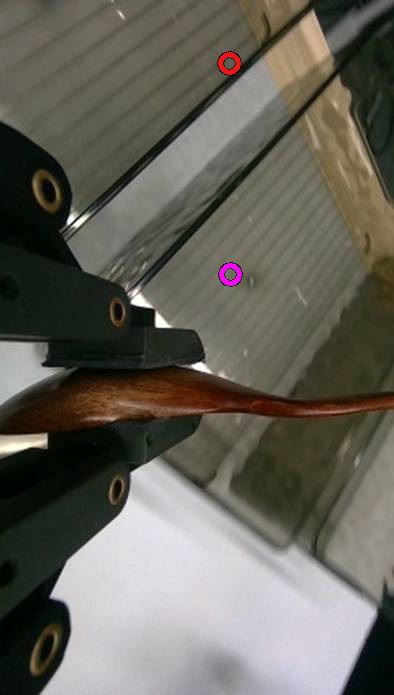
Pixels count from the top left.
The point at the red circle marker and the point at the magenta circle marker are 13.0 centimetres apart.
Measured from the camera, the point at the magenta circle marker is 23.8 centimetres away.
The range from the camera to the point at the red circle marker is 21.9 centimetres.
